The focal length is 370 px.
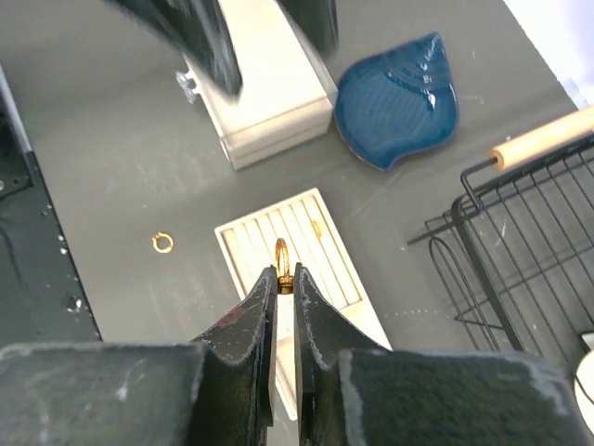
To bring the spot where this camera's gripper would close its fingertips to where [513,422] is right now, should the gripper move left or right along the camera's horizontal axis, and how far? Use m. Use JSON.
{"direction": "right", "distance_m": 0.022}

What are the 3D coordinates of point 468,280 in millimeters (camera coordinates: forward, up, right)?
(453, -68, 214)

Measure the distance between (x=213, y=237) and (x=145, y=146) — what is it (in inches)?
6.04

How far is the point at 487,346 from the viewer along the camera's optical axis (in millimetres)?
437

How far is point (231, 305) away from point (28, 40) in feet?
1.533

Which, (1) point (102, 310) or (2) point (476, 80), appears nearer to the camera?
(1) point (102, 310)

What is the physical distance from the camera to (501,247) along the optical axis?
18.16 inches

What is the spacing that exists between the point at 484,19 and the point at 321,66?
0.987 ft

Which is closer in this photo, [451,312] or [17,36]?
[451,312]

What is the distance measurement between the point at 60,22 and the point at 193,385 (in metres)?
0.654

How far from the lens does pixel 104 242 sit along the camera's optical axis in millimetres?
447

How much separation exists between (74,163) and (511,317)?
586mm

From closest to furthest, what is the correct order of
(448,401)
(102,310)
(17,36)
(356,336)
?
(448,401)
(356,336)
(102,310)
(17,36)

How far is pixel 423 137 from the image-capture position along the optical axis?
0.465m

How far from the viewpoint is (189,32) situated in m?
0.146

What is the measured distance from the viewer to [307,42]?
0.191 m

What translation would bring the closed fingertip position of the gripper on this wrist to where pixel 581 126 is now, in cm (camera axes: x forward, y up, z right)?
(13.0, 9.7, 22.5)

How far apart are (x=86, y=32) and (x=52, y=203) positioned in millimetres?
249

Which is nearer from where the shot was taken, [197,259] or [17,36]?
[197,259]

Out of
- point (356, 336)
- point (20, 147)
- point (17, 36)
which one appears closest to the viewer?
point (356, 336)

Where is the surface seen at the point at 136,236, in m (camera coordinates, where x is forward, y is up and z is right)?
(0.450, -0.013, -0.199)

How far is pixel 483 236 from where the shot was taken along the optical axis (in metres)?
0.465

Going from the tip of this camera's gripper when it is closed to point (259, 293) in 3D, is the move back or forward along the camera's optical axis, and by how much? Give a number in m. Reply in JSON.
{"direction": "back", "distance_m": 0.037}

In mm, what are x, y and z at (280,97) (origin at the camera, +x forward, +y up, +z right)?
(428, 152, -19)

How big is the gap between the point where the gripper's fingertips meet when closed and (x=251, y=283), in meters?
0.288

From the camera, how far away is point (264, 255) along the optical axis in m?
0.436

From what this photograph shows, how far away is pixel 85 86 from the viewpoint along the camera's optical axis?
0.491 meters
